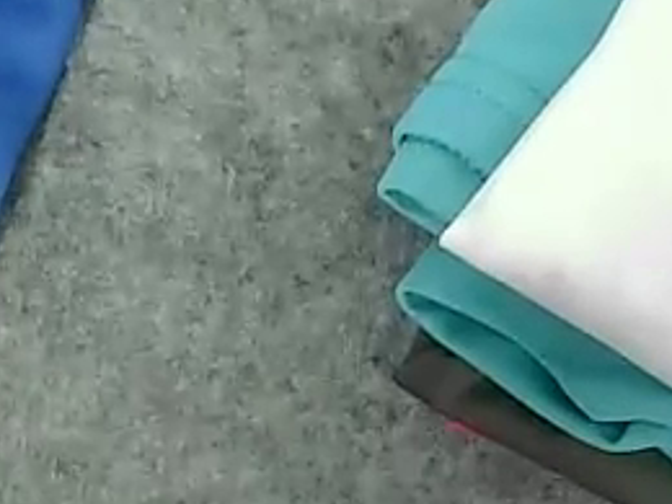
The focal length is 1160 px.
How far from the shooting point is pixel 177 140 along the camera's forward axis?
25.1 cm

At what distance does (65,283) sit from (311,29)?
7.5cm

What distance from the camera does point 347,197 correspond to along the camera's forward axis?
0.255m

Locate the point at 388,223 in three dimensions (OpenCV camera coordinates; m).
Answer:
(0.012, -0.006, 0.256)

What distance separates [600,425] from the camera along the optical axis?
0.713ft

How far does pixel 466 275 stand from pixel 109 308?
7.9cm

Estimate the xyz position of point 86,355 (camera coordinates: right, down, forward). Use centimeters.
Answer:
(-5.3, 2.2, 24.6)

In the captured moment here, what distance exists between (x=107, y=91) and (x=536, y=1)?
0.091 meters

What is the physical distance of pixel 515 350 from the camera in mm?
221

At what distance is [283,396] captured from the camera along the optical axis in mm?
251

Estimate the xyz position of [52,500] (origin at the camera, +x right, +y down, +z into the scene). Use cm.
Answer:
(-6.0, 5.2, 24.3)

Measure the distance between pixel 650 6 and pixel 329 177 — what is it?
8.0cm

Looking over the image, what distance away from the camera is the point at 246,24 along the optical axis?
10.02 inches

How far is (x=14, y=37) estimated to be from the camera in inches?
9.59

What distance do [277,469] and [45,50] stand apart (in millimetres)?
99

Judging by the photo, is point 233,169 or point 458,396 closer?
point 458,396

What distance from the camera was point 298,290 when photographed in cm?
25.3

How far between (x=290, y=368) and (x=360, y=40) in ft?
0.236

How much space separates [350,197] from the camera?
25.5 centimetres
